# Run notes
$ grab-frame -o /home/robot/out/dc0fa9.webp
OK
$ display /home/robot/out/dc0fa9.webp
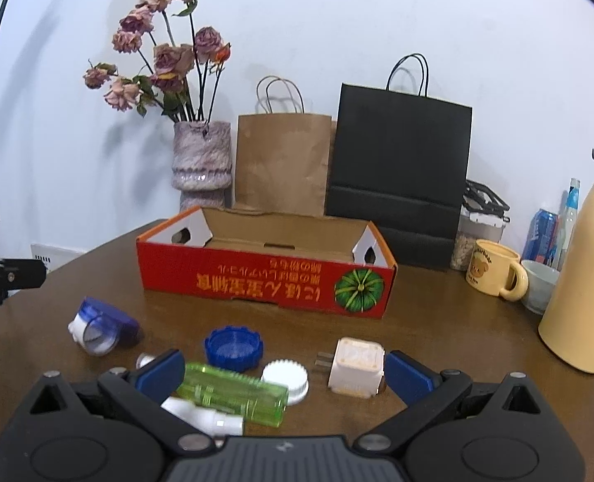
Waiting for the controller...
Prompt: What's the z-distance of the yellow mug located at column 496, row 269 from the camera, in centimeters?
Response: 45.1 centimeters

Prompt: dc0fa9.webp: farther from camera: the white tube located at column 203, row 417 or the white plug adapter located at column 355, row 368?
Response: the white plug adapter

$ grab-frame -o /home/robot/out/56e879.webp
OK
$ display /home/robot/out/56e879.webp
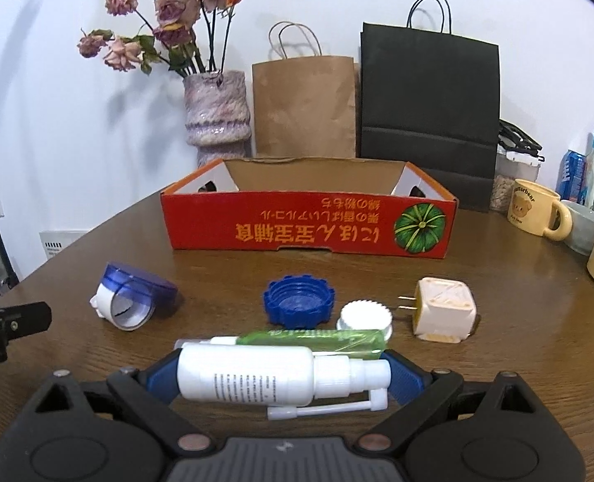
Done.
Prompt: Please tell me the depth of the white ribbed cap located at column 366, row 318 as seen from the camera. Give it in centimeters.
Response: 20.8 centimeters

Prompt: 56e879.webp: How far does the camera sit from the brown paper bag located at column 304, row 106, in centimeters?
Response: 54.7 centimeters

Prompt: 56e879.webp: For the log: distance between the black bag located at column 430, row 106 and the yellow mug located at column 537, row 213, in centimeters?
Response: 25.7 centimeters

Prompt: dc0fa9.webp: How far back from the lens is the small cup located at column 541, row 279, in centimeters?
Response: 38.6 centimeters

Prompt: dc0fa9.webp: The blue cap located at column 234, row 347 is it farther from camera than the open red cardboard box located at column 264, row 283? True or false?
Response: false

